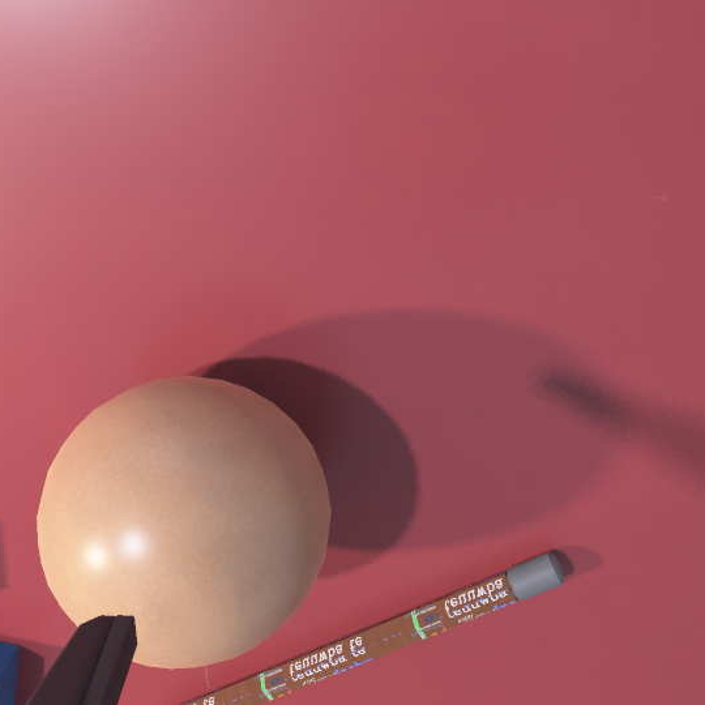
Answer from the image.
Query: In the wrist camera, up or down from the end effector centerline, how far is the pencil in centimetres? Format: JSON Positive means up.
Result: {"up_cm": -10.6}
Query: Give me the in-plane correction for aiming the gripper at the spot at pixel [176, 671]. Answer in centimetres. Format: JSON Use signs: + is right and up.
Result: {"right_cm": -6.7, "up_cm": -13.1}
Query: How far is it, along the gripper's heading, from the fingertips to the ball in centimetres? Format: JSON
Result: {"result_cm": 6.7}
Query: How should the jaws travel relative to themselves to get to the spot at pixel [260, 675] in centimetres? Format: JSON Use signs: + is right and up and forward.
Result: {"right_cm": -4.0, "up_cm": -12.6, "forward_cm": 12.0}
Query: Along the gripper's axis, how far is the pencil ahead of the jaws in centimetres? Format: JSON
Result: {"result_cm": 11.5}
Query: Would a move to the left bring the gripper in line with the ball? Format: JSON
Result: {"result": true}
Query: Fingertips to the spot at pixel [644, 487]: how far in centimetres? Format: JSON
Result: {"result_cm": 15.1}
